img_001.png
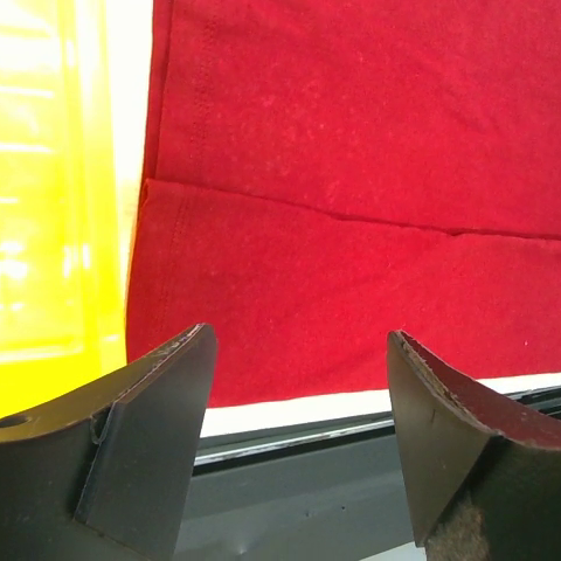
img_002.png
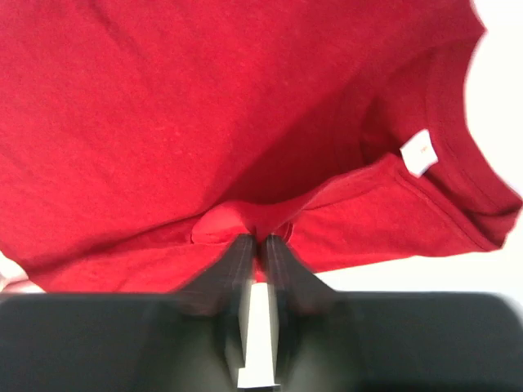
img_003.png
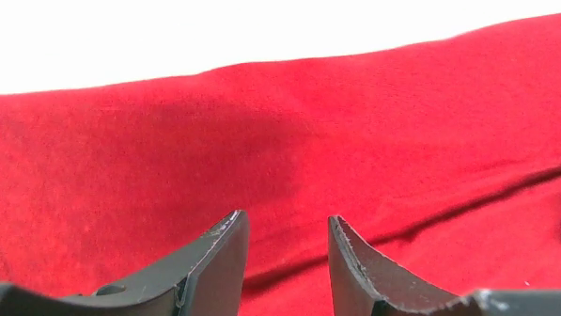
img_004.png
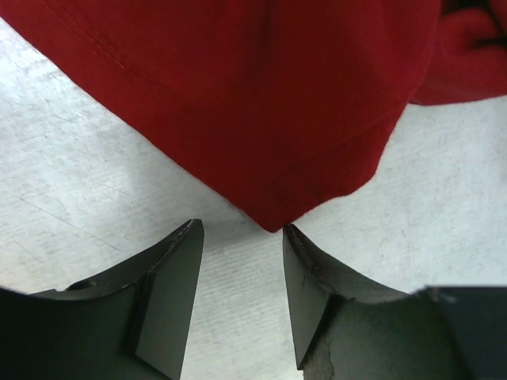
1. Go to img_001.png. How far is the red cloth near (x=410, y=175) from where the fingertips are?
8.0 inches
